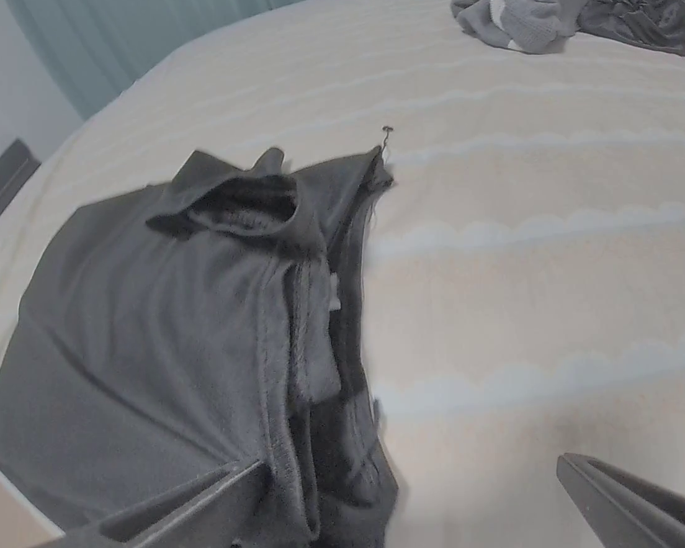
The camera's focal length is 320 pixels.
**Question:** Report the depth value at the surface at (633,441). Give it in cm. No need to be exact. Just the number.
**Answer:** 7

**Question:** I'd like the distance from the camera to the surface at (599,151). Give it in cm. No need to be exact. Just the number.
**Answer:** 16

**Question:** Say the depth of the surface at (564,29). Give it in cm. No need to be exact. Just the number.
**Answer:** 27

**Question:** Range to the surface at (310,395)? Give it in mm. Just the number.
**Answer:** 107

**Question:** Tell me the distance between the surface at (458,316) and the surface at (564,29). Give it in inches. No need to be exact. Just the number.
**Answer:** 15

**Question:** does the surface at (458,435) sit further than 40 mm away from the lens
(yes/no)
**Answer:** yes

